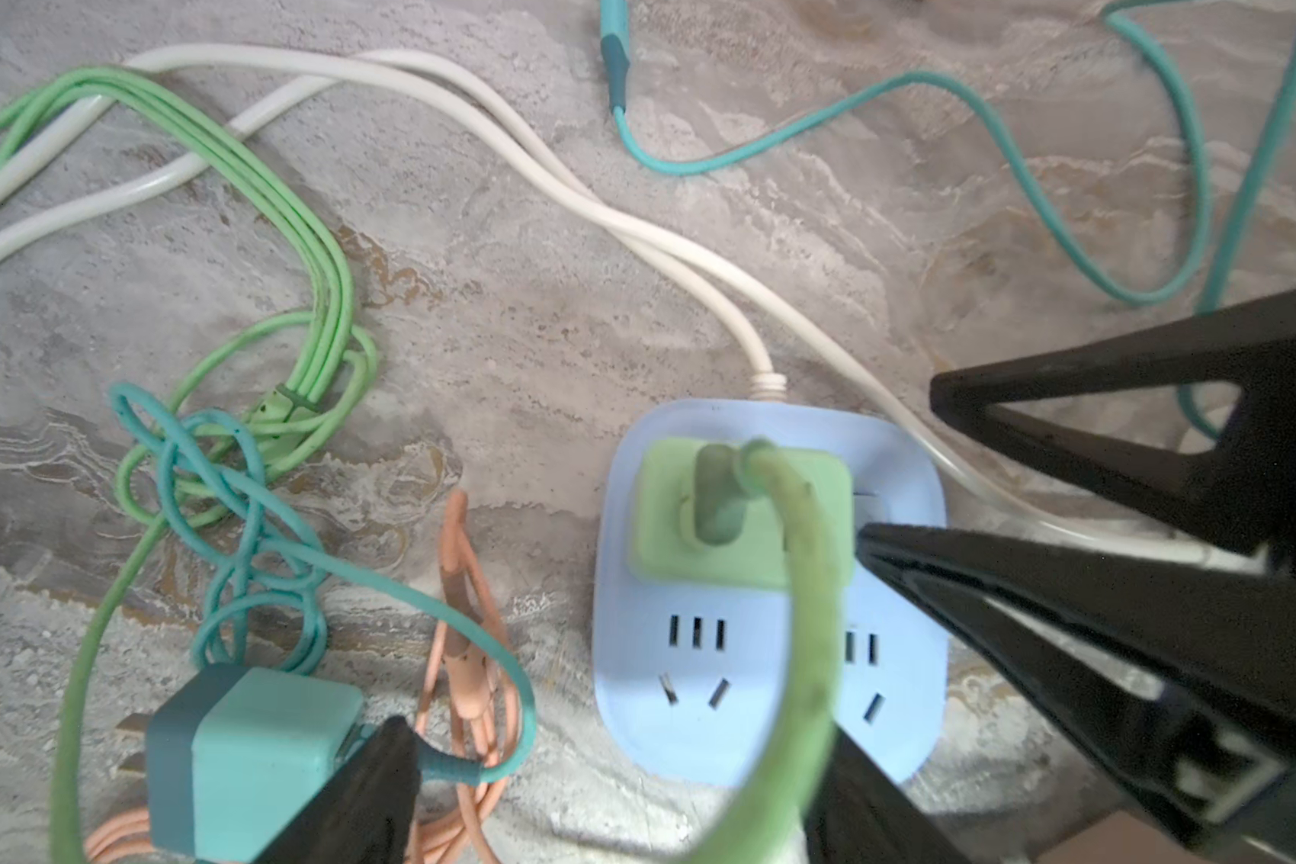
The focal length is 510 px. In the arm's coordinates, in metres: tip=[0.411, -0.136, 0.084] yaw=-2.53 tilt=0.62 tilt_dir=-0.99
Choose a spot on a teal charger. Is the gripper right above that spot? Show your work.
Teal charger: at (255, 733)
Going straight down, the gripper lands at: (596, 674)
Error right in the picture ~ -0.087 m
Error up in the picture ~ -0.011 m
Picture right, in the arm's axes = (cos(yaw), sin(yaw)) = (cos(-2.53), sin(-2.53)) = (-0.819, -0.574)
Picture up, in the arm's axes = (-sin(yaw), cos(yaw)) = (0.574, -0.819)
Move = error right * picture right + error up * picture up = -0.087 * (-0.819, -0.574) + (-0.011) * (0.574, -0.819) = (0.065, 0.059) m
Goal = tip + move = (0.411, -0.136) + (0.065, 0.059) = (0.476, -0.077) m
Distance to move = sqrt(0.065**2 + 0.059**2) = 0.088 m
Lined up (within 0.02 m)? 0.088 >= 0.02, so no
